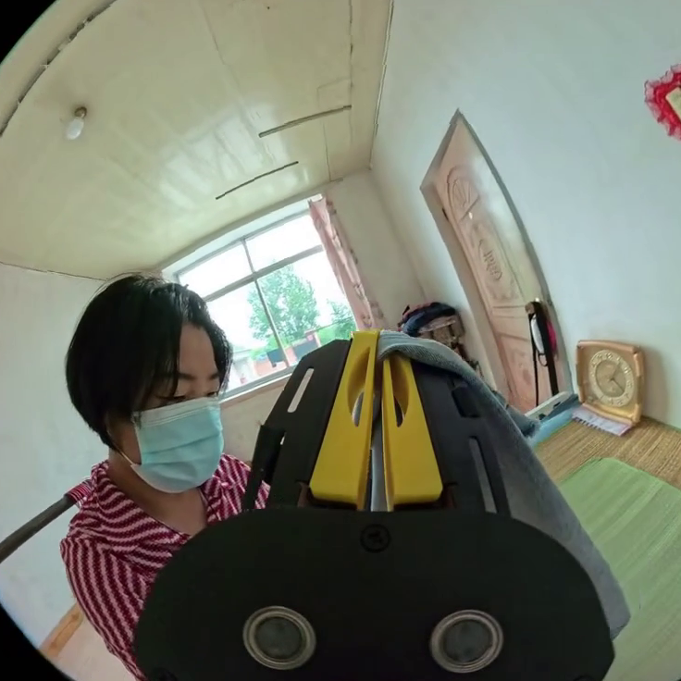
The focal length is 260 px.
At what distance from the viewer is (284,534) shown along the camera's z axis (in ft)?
0.15

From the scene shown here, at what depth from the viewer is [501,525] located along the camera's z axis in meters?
0.04

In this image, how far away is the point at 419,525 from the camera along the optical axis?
0.148 feet

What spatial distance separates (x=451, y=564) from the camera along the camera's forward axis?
3.7cm

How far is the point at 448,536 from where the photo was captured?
42 mm
